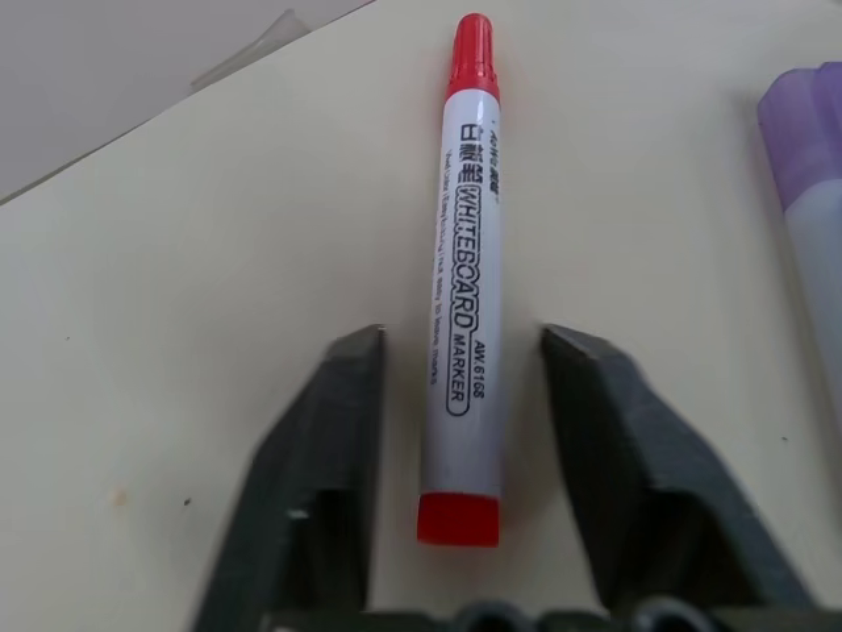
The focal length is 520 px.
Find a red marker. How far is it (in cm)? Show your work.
Location: (462, 303)
Edge pixels: (433, 278), (500, 281)
Apparent size = √((500 - 433)² + (281 - 278)²) = 67 px
Actual size ≈ 1.4 cm
Depth = focal length × actual size / apparent size = 520 × 1.4 / 67 = 10.9 cm
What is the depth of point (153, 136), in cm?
13.2
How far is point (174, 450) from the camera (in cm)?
9.6
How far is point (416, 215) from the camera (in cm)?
11.3
